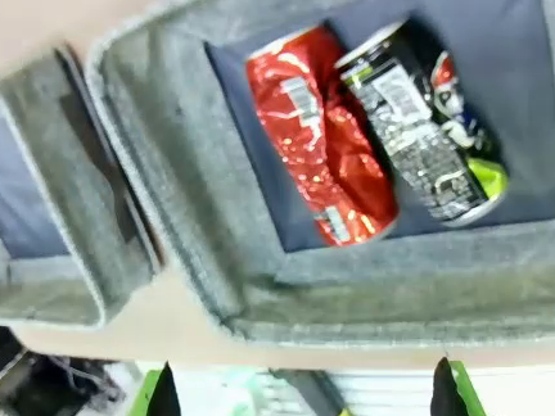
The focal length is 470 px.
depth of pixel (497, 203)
Somewhere near 0.268 meters.

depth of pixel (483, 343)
Somewhere near 0.246 meters.

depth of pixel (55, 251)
Somewhere near 0.406 meters.

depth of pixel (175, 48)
Somewhere near 0.278 meters.

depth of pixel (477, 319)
Somewhere near 0.271 meters.

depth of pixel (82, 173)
Somewhere near 0.355 meters.

